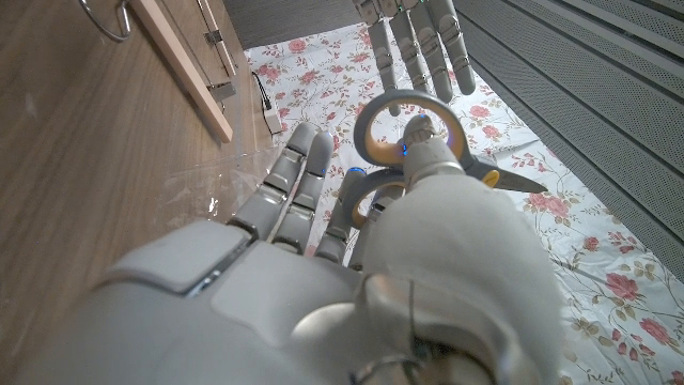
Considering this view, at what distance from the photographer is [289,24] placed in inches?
72.07

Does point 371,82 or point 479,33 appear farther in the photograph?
point 479,33

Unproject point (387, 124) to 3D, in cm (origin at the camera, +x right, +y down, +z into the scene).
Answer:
(14.6, -25.1, 85.3)

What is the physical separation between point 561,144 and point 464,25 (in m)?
1.180

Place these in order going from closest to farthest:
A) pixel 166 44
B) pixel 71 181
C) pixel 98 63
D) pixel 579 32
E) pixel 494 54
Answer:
pixel 71 181, pixel 98 63, pixel 166 44, pixel 579 32, pixel 494 54

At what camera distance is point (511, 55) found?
159.5 centimetres

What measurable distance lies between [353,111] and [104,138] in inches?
31.43

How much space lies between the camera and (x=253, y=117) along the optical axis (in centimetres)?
69.7

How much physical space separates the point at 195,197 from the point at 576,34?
5.919ft

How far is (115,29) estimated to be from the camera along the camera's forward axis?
220mm

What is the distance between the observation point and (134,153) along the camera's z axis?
20.0 cm

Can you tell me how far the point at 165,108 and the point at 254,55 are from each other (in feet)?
3.354

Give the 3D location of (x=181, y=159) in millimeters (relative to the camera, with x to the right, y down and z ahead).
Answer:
(-186, -42, 267)

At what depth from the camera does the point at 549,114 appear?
1.437m

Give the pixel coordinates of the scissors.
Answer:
(364, 138)

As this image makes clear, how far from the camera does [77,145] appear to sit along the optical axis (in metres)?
0.154

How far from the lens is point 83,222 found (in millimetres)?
145

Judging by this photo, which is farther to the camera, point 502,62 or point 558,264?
point 502,62
